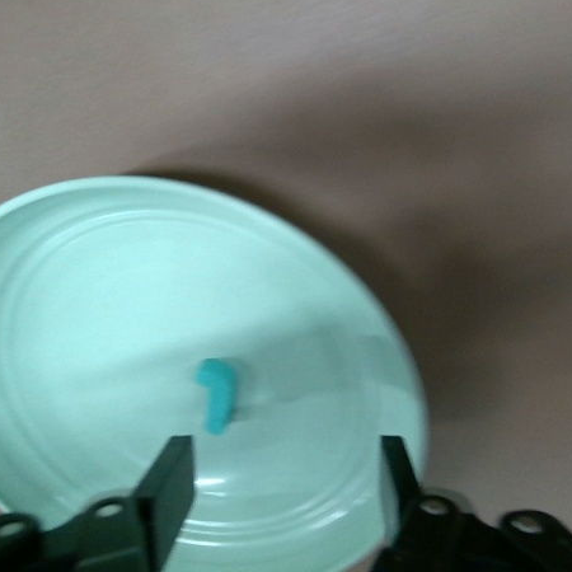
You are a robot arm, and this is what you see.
What's the approach distance from the fingertips to the green plate at pixel 74,312? No need to be exact. Approx. 4 centimetres.
Operator question: how far should I jog the arm left/right and up/down to center on the green plate at pixel 74,312? No need to be exact. Left 9 centimetres; up 4 centimetres.
